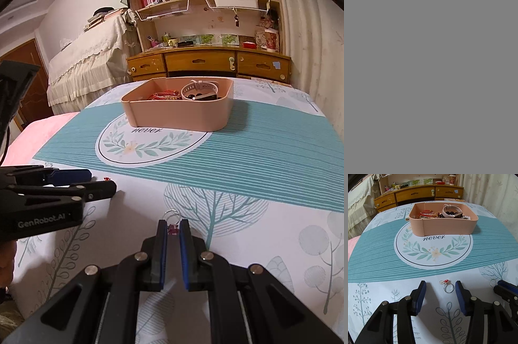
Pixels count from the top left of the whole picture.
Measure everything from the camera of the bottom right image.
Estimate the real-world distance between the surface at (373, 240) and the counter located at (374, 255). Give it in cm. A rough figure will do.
8 cm.
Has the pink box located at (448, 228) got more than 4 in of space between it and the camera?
Yes.
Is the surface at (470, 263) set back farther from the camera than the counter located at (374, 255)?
No.
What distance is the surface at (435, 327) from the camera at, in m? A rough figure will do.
0.09 m.
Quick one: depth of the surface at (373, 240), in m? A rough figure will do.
0.21 m.
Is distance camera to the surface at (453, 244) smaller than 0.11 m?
No.
